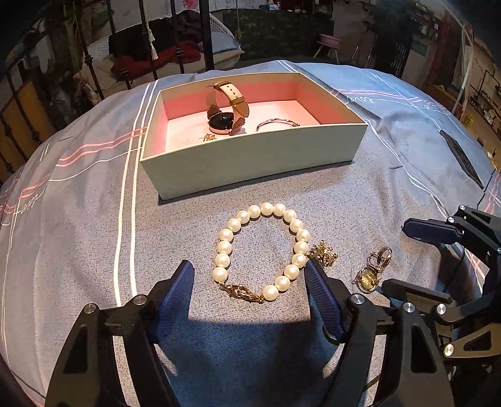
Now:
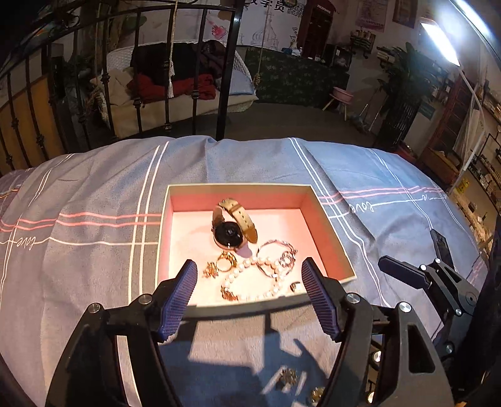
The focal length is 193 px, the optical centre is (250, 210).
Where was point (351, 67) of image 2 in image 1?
[334, 14]
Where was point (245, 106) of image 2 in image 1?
[233, 61]
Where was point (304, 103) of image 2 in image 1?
[293, 53]
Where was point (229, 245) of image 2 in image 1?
[226, 128]
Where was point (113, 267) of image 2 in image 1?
[108, 175]
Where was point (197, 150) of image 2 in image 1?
[187, 79]
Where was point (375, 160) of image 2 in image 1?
[368, 75]
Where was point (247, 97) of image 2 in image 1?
[232, 52]
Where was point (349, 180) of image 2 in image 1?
[344, 83]
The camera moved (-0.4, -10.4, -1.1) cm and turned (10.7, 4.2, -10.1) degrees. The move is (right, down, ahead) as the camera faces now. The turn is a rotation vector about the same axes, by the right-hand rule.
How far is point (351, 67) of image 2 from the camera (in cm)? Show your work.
In image 1: (334, 14)
Lens distortion: too large to triangulate
Estimated depth ≈ 216.8 cm
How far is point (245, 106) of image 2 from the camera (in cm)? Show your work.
In image 1: (233, 61)
Lens distortion: too large to triangulate
Estimated depth ≈ 126.9 cm
